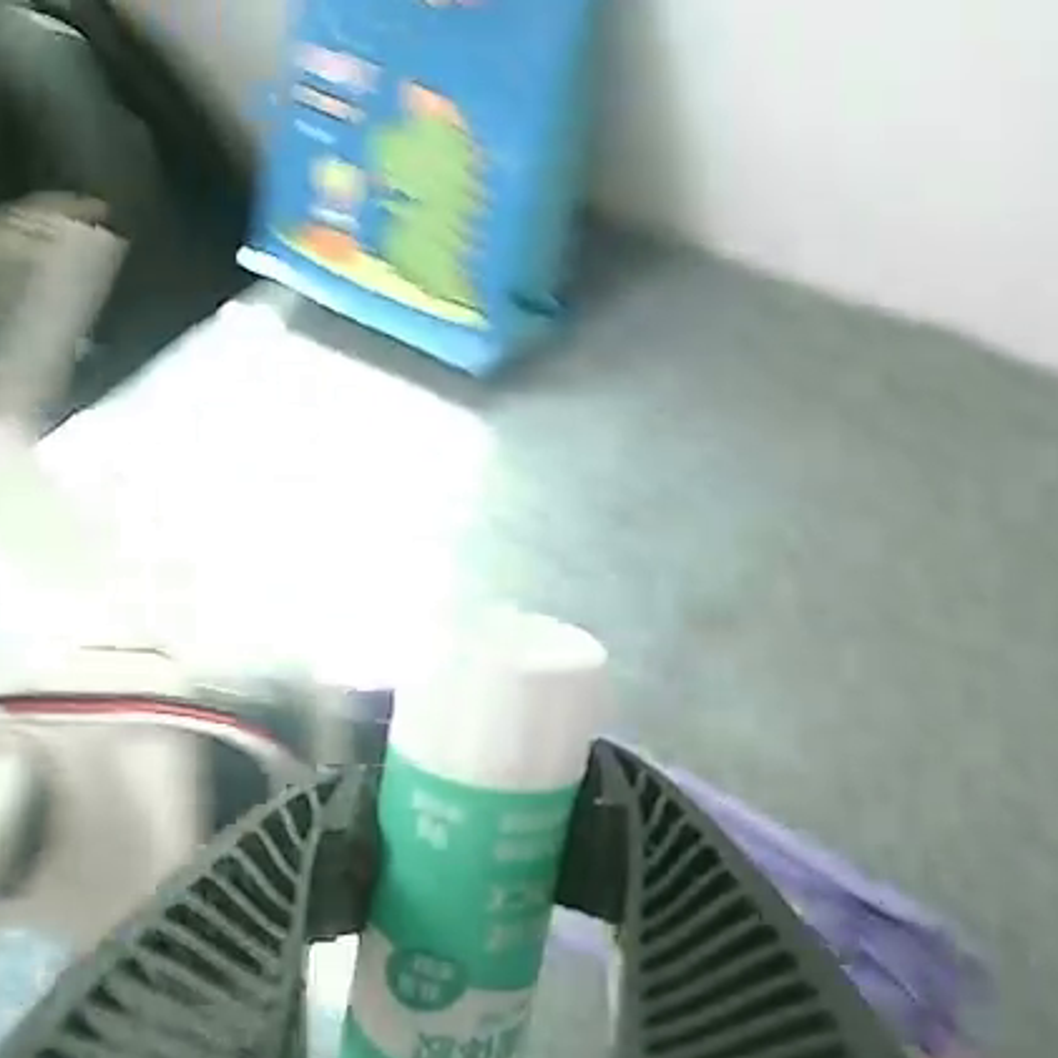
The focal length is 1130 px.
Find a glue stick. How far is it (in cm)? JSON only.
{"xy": [493, 730], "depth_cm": 11.7}
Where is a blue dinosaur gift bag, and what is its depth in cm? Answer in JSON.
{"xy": [425, 119], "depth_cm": 63.8}
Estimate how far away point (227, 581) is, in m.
0.593
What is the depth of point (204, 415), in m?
0.695
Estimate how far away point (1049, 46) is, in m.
0.453
